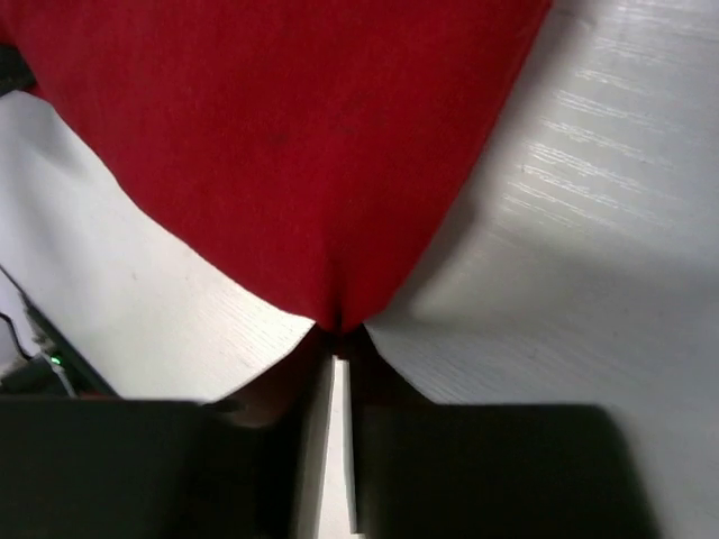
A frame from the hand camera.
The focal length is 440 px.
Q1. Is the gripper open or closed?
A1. Closed on the fabric

Q2. Which is further into the scene, pixel (424, 157) or the deep red cloth t-shirt at (293, 135)?
A2. The deep red cloth t-shirt at (293, 135).

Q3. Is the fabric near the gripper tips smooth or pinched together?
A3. It is pinched together into a small fold at the tips.

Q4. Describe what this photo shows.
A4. A gripper with two dark fingers is holding the edge of a piece of red fabric. The fabric lies over a pale surface with a faint grain, and some dark equipment with a small green light is visible at the left edge.

